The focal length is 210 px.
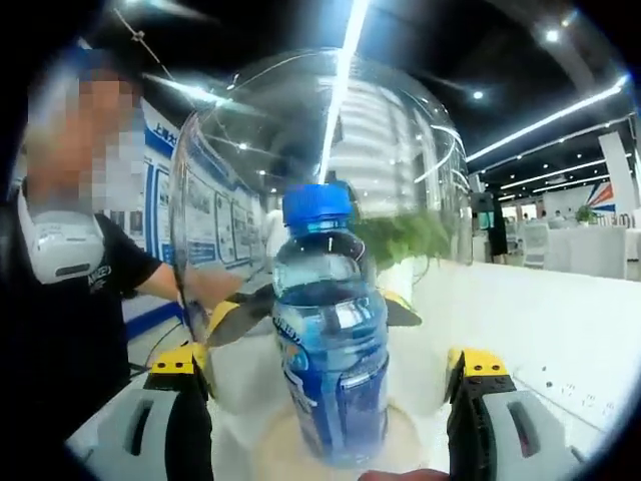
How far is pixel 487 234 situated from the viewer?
119.37 inches

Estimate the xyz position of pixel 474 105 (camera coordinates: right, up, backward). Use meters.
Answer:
(2.171, 2.122, -2.089)

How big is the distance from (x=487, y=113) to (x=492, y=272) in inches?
126.17

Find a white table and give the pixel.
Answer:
[542, 321]

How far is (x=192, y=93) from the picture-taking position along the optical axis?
1.37m

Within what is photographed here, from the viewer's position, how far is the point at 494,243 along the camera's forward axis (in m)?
2.97

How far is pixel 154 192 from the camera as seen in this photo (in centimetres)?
152.4

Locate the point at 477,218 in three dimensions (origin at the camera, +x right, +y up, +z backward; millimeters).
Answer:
(2488, 474, -2934)

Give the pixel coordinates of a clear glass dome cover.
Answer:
[402,150]

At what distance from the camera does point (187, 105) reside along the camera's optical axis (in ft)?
5.90

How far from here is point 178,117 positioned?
1763mm

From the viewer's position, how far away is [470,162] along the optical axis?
3595mm

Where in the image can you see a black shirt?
(70, 302)

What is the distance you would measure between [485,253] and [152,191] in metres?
4.80

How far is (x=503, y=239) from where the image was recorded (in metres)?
2.93

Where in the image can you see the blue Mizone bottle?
[331,341]

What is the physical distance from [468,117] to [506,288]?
3.38m
